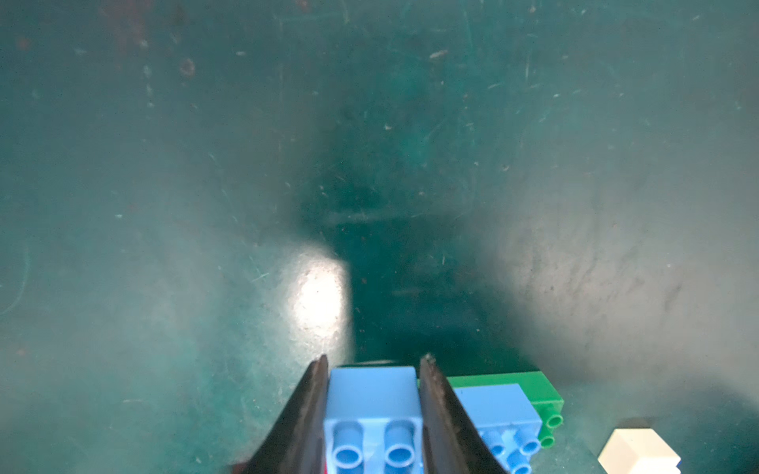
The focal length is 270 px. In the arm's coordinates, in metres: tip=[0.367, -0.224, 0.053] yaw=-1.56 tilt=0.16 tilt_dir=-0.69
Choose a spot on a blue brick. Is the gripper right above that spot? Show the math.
Blue brick: pixel (372, 394)
Where the gripper would land: (377, 380)
Error right in the picture ≈ -0.002 m
Error up in the picture ≈ 0.002 m
Picture right, in the arm's axes = (cos(yaw), sin(yaw)) = (cos(-1.56), sin(-1.56)) = (0.011, -1.000)
Picture up, in the arm's axes = (-sin(yaw), cos(yaw)) = (1.000, 0.011)
Move = error right × picture right + error up × picture up = -0.002 × (0.011, -1.000) + 0.002 × (1.000, 0.011) = (0.002, 0.002) m
Goal = tip + move = (0.367, -0.224) + (0.002, 0.002) = (0.369, -0.222) m
Distance to move = √(0.002² + 0.002²) = 0.003 m
Lined up (within 0.02 m)? 0.003 < 0.02, so yes
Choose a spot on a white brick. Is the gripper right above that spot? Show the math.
White brick: pixel (639, 451)
Where the gripper would land: (377, 380)
Error right in the picture ≈ 0.179 m
Error up in the picture ≈ -0.112 m
Picture right, in the arm's axes = (cos(yaw), sin(yaw)) = (cos(-1.56), sin(-1.56)) = (0.011, -1.000)
Picture up, in the arm's axes = (-sin(yaw), cos(yaw)) = (1.000, 0.011)
Move = error right × picture right + error up × picture up = 0.179 × (0.011, -1.000) + (-0.112) × (1.000, 0.011) = (-0.110, -0.180) m
Goal = tip + move = (0.367, -0.224) + (-0.110, -0.180) = (0.257, -0.404) m
Distance to move = √((-0.110)² + (-0.180)²) = 0.211 m
Lined up (within 0.02 m)? 0.211 ≥ 0.02, so no
